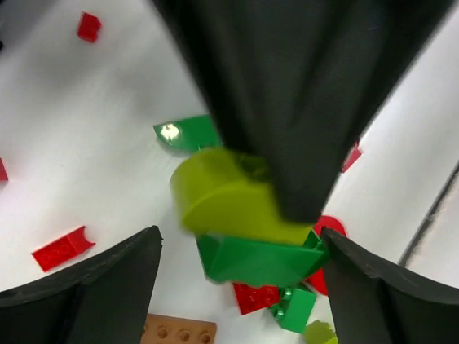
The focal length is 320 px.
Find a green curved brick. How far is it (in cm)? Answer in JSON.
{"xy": [237, 260], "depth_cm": 11.4}
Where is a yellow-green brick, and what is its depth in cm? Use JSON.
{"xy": [319, 334], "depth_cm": 25.8}
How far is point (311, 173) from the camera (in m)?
0.10
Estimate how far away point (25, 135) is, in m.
0.21
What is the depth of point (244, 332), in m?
0.26
